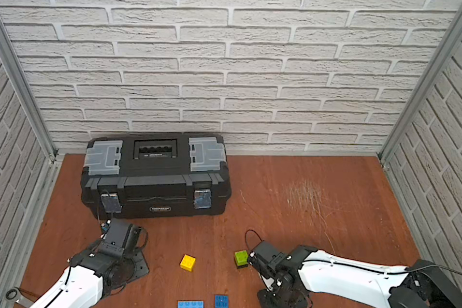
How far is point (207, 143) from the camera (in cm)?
100.5
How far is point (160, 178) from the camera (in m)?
0.930
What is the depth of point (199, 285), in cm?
92.7
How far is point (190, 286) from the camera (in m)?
0.922
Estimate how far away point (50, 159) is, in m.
1.262
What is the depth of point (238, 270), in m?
0.955
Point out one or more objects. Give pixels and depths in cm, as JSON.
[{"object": "small blue lego brick", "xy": [222, 302], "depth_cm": 88.2}, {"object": "black plastic toolbox", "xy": [152, 176], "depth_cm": 93.4}]
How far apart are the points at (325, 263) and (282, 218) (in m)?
0.457
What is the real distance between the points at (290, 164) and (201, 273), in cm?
51.6
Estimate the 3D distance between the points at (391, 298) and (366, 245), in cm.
57.8
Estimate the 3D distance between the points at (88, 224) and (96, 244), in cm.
38.6
